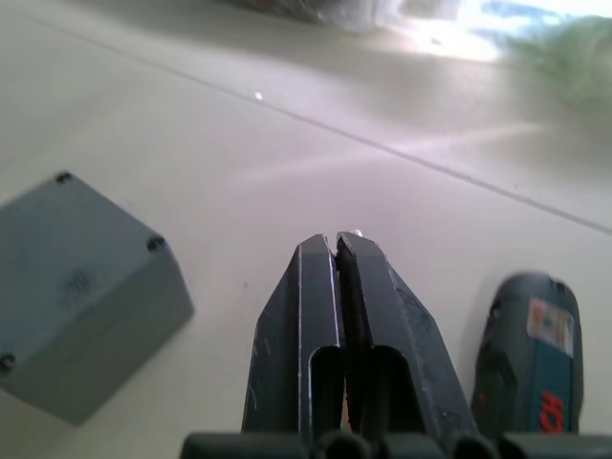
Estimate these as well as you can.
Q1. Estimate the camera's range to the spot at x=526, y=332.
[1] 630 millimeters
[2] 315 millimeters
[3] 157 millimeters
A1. [3]

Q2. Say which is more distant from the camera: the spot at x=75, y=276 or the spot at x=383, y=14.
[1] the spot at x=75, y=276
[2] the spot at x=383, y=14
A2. [2]

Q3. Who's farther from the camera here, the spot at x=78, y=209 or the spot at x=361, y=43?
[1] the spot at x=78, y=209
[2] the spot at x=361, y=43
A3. [2]

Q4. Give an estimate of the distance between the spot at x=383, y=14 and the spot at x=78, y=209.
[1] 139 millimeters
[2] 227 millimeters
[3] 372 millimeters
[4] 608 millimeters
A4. [3]

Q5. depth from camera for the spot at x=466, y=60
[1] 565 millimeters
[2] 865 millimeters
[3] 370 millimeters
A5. [3]

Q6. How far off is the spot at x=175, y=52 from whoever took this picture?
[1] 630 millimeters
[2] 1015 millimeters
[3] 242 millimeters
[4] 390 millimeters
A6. [4]

